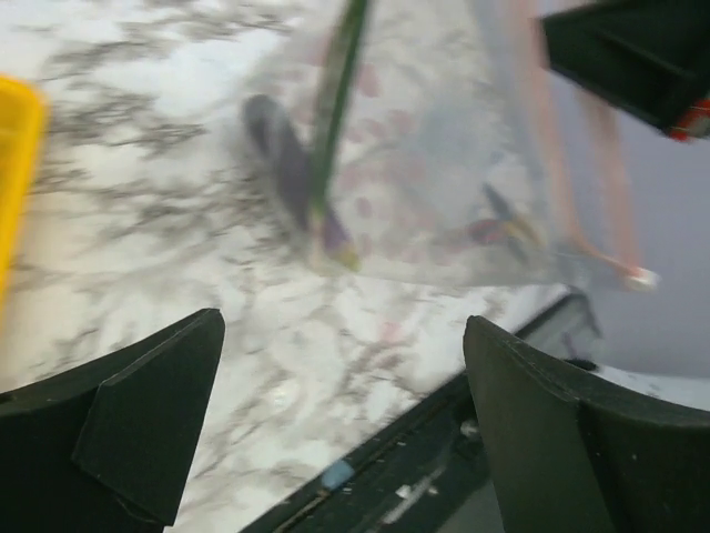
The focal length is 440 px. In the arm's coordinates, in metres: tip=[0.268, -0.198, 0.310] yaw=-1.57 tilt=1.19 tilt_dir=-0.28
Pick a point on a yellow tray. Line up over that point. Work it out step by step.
Yellow tray: at (23, 110)
Where the gripper would land: (169, 356)
Gap right in the image: about -0.126 m
Gap up in the image: about 0.173 m
Image right, in the arm's axes = (cos(yaw), sin(yaw)) = (cos(-1.57), sin(-1.57)) = (0.001, -1.000)
Image up, in the arm's axes = (-sin(yaw), cos(yaw)) = (1.000, 0.001)
Move = gap right * image right + gap up * image up = -0.126 * (0.001, -1.000) + 0.173 * (1.000, 0.001) = (0.173, 0.126) m
Goal = tip + move = (0.268, -0.198) + (0.173, 0.126) = (0.441, -0.072) m
Distance to move = sqrt(0.173^2 + 0.126^2) = 0.214 m
Lined up already (within 0.02 m)? 0.214 >= 0.02, so no
